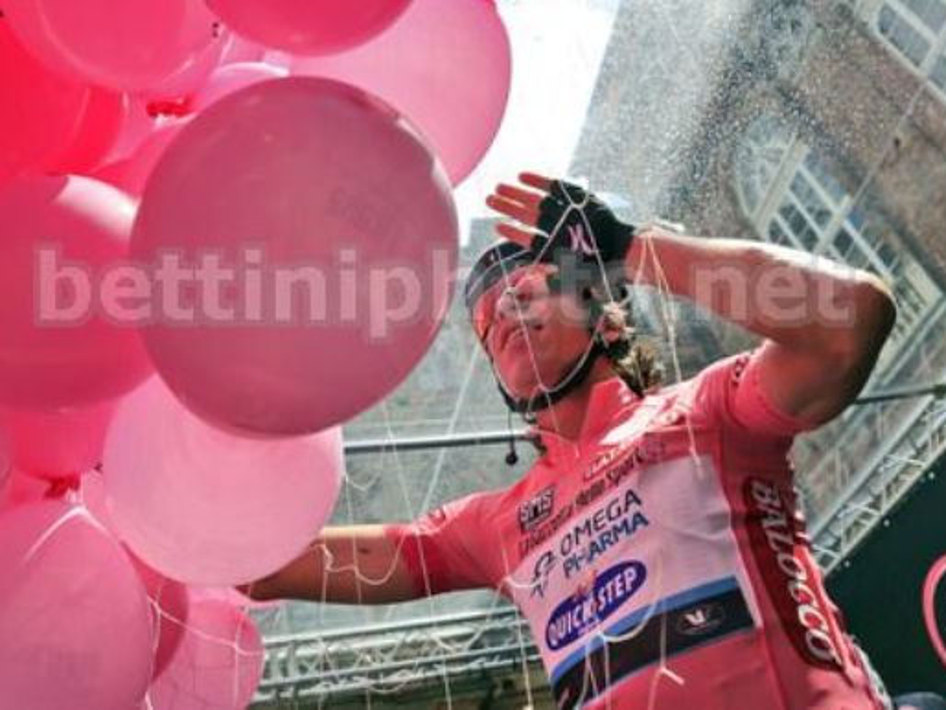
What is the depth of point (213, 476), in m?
1.062
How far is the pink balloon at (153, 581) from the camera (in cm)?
125.1
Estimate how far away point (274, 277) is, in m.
0.789
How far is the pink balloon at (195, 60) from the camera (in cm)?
113.9
